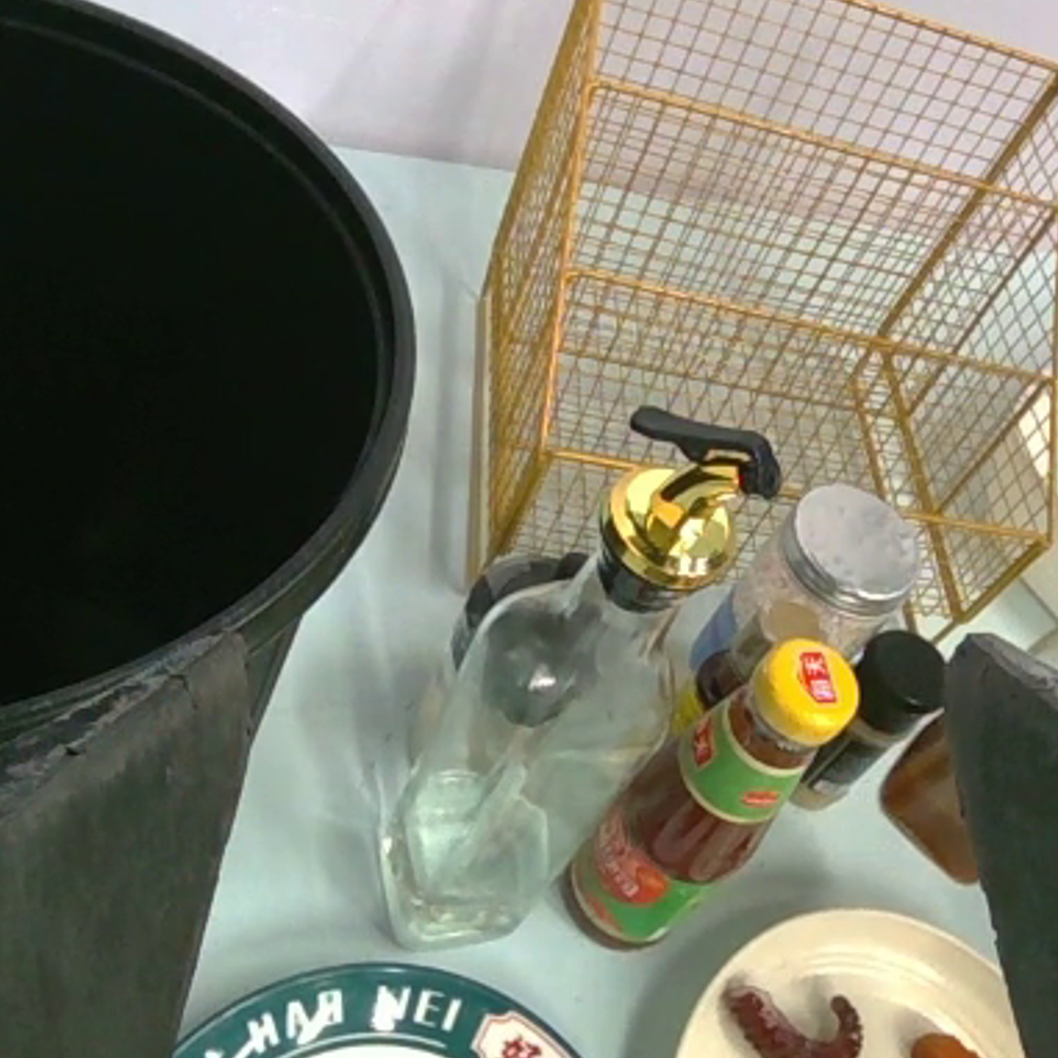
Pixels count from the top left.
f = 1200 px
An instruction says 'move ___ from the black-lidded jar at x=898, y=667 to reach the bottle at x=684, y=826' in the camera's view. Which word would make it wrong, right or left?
right
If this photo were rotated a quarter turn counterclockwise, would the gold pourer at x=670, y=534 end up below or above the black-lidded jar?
below
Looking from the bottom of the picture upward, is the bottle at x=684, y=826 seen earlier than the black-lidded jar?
yes
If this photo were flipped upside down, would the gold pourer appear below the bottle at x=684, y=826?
yes
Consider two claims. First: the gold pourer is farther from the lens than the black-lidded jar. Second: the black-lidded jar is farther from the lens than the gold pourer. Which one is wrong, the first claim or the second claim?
the first claim
